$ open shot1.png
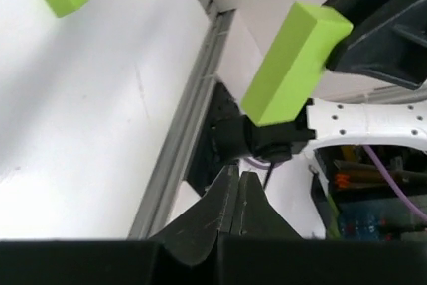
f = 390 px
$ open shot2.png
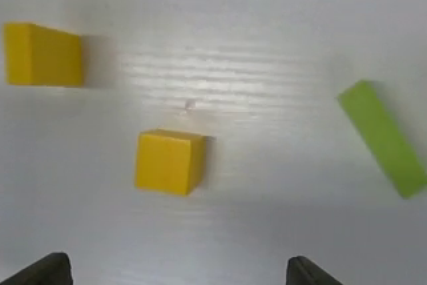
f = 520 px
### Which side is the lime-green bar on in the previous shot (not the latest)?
right

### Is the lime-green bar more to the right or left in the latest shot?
right

